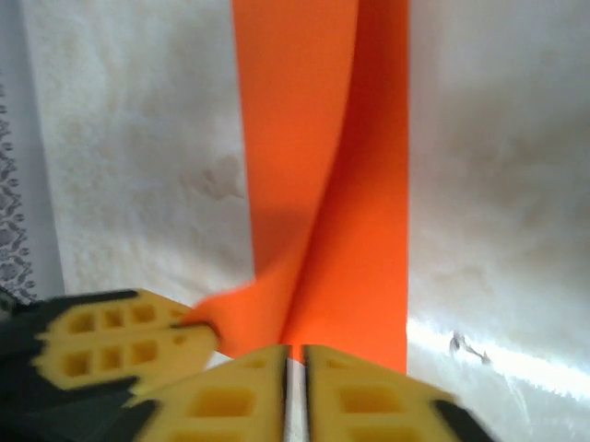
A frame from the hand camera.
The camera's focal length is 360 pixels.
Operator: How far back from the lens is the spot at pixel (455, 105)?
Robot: approximately 12 centimeters
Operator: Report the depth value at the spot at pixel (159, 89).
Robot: approximately 27 centimeters
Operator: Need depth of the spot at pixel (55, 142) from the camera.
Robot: approximately 52 centimeters
